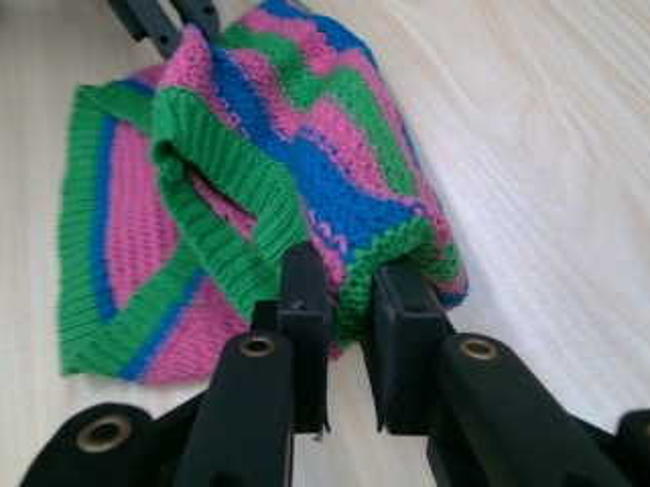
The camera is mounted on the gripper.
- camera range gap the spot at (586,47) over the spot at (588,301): 4.6 cm
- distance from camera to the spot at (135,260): 17.4 cm
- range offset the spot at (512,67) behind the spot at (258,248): 4.8 cm
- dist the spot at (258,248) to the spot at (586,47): 17.2 cm
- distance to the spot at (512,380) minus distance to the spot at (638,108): -12.3 cm
